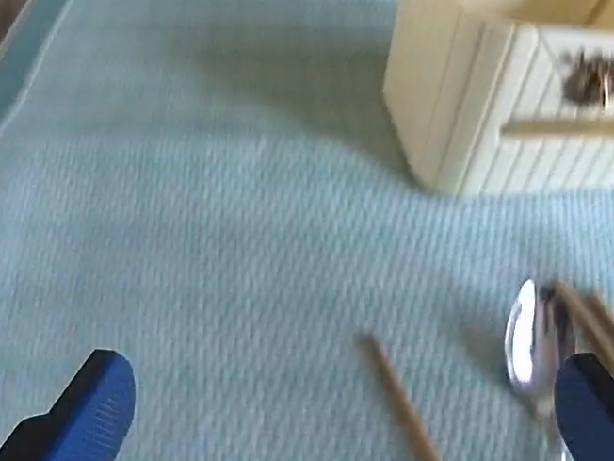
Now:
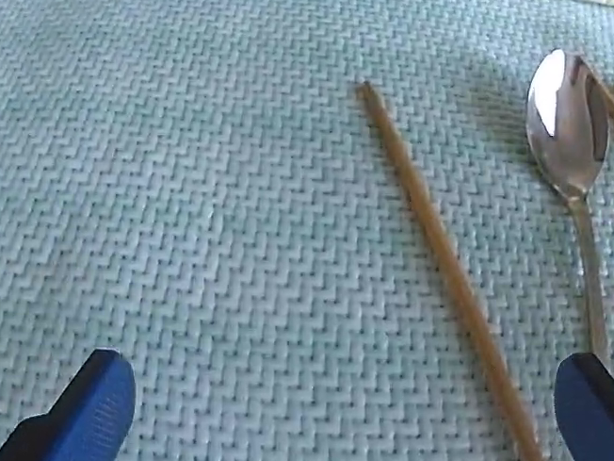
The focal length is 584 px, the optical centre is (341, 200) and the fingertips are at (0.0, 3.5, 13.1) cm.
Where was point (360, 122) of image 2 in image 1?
[367, 371]
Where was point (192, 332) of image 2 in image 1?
out of view
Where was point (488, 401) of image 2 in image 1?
out of view
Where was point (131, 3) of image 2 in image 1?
[155, 257]
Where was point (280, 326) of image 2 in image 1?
out of view
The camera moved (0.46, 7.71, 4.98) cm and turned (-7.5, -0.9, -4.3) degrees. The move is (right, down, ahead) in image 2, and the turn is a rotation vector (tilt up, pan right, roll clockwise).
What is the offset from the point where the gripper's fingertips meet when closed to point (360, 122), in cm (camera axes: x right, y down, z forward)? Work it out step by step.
Match in image 1: (367, 371)
Lens distortion: small
With the camera's turn undone = (367, 371) rotated by (7.5, 0.9, 4.3) degrees = (366, 293)
Disparity in y = 293 − 122 = 171 px
Pixels from centre = 293 − 200 = 93 px
Depth = (focal length × move down − pixels from centre × move ahead) / disparity = (584 × 7.71 − 93 × 4.98) / 171 = (4502.64 − 463.14) / 171 = 4039.5 / 171 = 23.6 cm
Right of the camera = (x − centre x) × depth / focal length = (360 − 341) × 23.6 / 584 = 0.8 cm
Down from the camera = (y − centre y) × depth / focal length = (122 − 200) × 23.6 / 584 = -3.2 cm
Offset = (right, down, depth) − fingertips = (0.8, -3.2, 23.6) − (0.0, 3.5, 13.1) = (0.8, -6.7, 10.5) cm
Between the fingers? no
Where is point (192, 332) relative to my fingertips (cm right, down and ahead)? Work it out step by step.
Match in image 1: out of view, so can't triangulate
Depth ≈ 17.1 cm
Right of the camera ≈ -4.5 cm
Down from the camera ≈ 4.0 cm
Offset = (right, down, depth) − fingertips = (-4.5, 4.0, 17.1) − (0.0, 3.5, 13.1) = (-4.5, 0.5, 4.0) cm
Between the fingers? no
